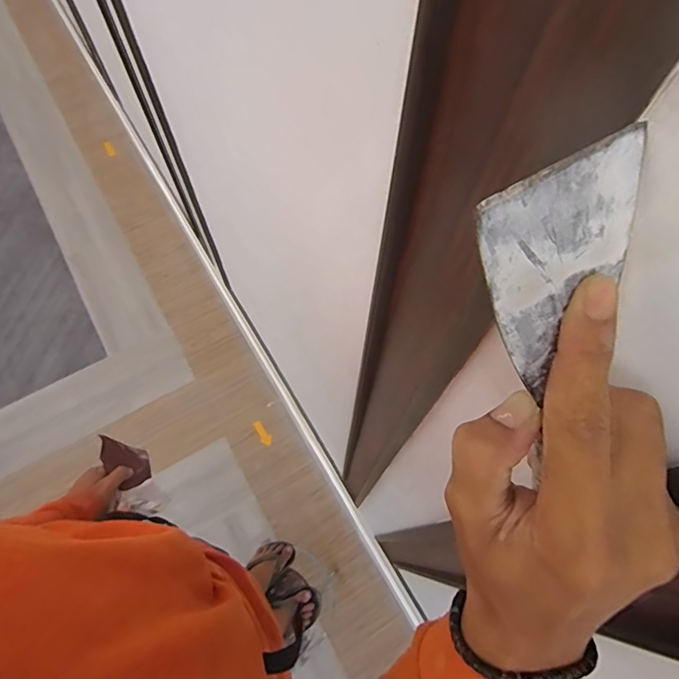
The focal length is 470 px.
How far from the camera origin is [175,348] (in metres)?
2.359

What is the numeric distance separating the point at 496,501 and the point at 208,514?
2027 millimetres

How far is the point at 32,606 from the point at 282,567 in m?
1.312

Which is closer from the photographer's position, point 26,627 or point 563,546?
point 563,546

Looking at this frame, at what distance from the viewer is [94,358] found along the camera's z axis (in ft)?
7.809

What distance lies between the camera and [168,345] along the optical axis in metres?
2.356

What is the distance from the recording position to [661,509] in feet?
0.514

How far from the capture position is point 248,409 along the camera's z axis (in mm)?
2200

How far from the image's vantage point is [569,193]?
13.2 cm

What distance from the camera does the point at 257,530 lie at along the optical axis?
6.447 feet

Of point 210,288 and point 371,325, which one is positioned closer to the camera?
point 371,325

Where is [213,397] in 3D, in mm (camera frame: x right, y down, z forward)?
(-604, 281, 2252)

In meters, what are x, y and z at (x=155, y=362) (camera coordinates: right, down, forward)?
(-0.916, 0.115, 2.336)

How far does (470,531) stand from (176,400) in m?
2.260

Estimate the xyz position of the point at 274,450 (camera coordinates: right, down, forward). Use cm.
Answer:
(-29.7, 50.3, 213.1)

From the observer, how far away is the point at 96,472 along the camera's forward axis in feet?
2.374

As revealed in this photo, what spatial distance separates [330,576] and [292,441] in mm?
590

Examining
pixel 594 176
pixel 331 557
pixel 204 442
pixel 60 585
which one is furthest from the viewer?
pixel 204 442

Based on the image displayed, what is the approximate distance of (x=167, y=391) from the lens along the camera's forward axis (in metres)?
2.292

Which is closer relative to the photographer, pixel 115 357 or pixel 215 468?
pixel 215 468

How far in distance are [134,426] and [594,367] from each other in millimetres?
2363

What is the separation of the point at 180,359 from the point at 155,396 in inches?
8.43

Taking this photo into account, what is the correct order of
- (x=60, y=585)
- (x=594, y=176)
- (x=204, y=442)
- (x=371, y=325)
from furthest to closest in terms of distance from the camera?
(x=204, y=442) → (x=371, y=325) → (x=60, y=585) → (x=594, y=176)
